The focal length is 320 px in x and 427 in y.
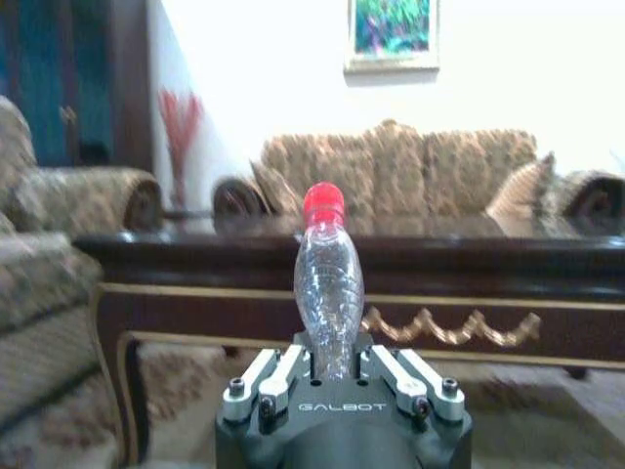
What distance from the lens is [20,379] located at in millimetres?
1018

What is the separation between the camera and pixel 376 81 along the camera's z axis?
2.616 m

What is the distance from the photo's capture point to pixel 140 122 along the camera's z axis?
2.770 meters

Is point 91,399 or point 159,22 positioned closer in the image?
point 91,399

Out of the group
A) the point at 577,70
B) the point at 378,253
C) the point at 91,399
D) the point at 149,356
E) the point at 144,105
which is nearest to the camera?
the point at 378,253

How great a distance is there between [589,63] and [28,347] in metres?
3.510

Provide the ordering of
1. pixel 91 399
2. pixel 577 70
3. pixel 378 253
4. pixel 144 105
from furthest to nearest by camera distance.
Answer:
pixel 144 105
pixel 577 70
pixel 91 399
pixel 378 253

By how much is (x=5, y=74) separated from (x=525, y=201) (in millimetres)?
4038

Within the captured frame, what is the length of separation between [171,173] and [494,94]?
282.2cm

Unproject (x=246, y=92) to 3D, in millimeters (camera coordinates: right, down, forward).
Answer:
(-609, -977, 2783)

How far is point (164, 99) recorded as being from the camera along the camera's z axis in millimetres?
2641

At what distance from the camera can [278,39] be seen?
2711mm

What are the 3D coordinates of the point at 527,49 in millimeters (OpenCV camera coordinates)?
(1636, -1101, 2417)

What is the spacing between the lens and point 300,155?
2.427m

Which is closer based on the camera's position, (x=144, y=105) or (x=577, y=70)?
(x=577, y=70)

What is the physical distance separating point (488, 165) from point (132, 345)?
225.6 centimetres

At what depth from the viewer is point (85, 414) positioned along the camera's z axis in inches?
43.10

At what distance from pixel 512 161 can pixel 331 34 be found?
1583 mm

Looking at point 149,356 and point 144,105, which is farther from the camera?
point 144,105

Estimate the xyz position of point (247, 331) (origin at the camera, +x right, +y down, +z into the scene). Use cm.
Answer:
(-16.2, 16.4, 75.2)

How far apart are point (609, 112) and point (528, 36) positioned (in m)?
0.730

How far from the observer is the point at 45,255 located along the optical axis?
1039mm

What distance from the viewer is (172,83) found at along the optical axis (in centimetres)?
287.6
